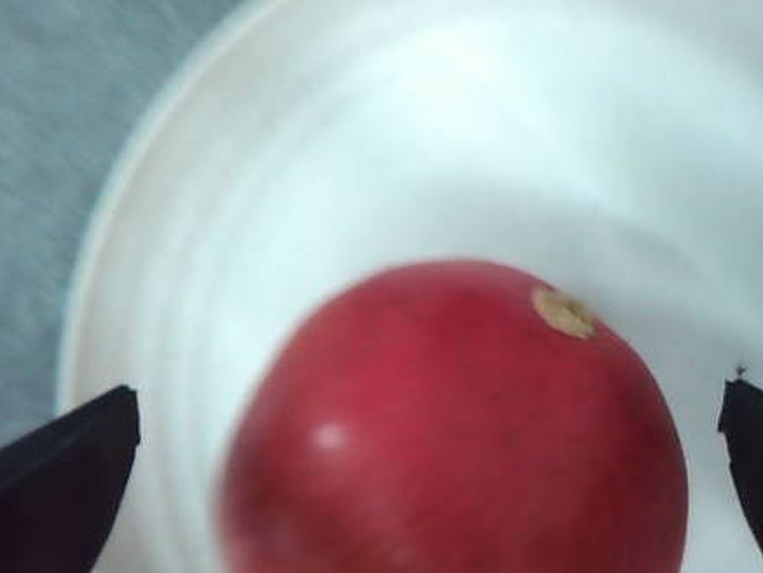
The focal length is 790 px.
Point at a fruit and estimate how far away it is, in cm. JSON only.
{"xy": [456, 469], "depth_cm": 10.6}
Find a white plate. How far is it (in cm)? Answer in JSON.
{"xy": [618, 93], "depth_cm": 17.1}
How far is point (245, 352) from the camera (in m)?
0.192
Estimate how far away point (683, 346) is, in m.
0.169
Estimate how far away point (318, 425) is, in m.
0.112
